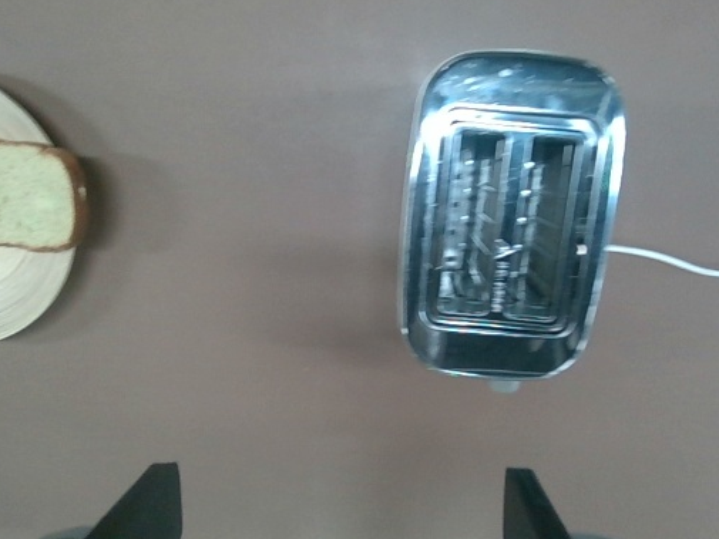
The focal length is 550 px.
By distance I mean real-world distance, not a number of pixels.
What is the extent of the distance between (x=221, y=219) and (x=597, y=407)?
47.9 cm

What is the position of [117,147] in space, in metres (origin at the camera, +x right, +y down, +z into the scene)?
(-0.263, -0.133, 0.611)

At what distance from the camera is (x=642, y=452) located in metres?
0.629

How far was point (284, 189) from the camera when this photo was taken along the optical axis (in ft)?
1.980

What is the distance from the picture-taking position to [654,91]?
0.552 metres

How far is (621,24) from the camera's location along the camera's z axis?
0.542m

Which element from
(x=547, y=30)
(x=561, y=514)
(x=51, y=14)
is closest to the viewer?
(x=547, y=30)

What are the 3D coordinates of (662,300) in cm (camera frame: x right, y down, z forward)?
(33.6, 3.5, 59.3)

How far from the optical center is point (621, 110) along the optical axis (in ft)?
1.274

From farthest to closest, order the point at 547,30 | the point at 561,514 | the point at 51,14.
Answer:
1. the point at 561,514
2. the point at 51,14
3. the point at 547,30

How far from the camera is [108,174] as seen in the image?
0.617 metres

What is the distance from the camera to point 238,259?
2.045ft

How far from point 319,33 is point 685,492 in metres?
0.672

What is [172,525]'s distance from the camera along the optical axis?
0.151m

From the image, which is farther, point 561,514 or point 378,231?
point 561,514

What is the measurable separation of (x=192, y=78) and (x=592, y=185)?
41.8cm

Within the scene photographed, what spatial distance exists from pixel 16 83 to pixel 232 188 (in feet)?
0.840

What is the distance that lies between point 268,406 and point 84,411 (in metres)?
0.227

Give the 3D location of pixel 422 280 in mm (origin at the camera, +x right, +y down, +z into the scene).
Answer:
(49, 9, 427)

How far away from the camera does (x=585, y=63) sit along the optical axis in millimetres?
391

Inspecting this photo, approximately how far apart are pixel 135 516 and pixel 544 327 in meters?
0.366

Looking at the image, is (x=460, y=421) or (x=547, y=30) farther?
(x=460, y=421)
